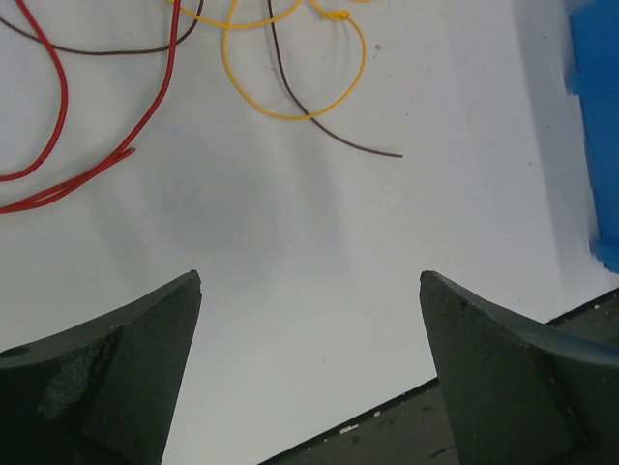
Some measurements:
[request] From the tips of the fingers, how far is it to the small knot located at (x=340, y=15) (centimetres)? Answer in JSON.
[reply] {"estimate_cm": 16.8}
